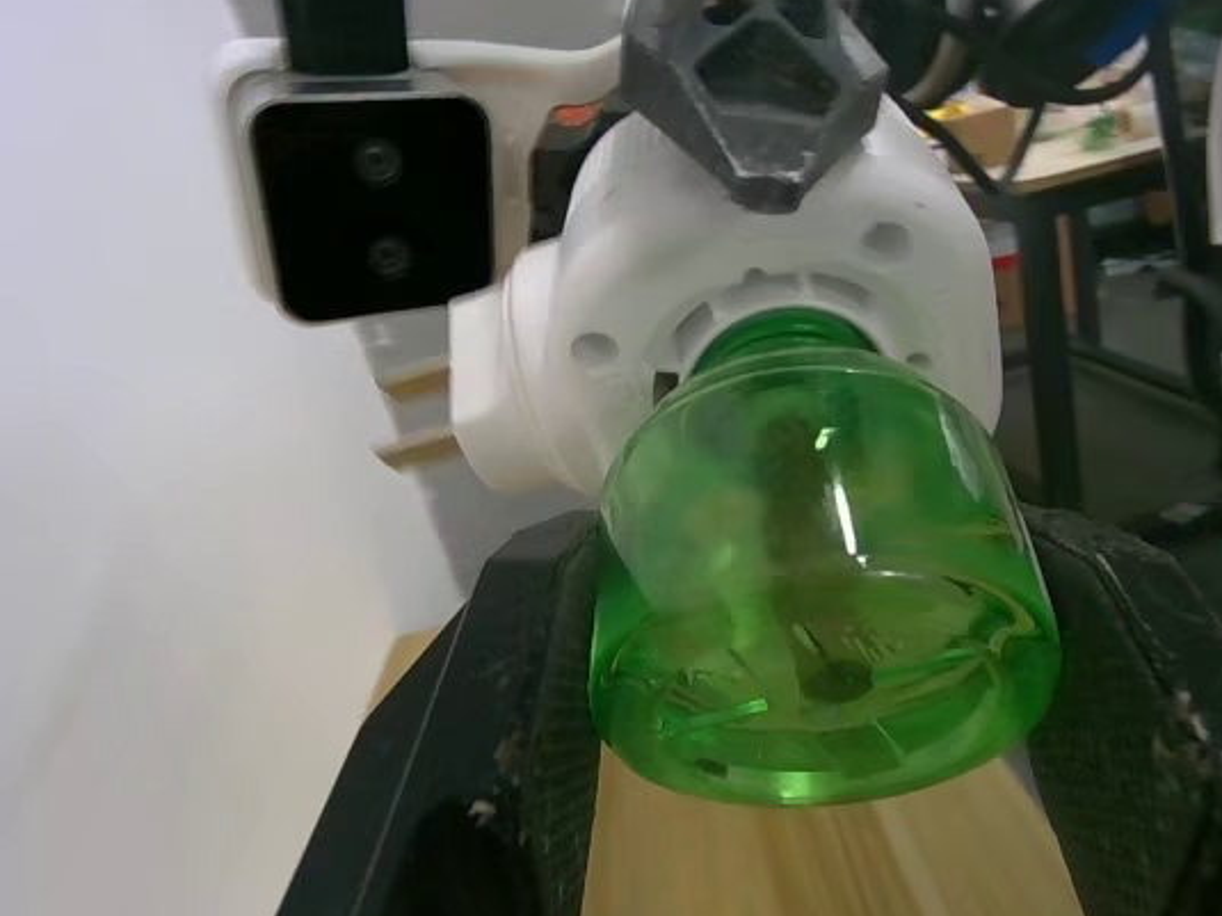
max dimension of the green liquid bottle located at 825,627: 2 inches
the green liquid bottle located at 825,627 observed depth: 3 inches
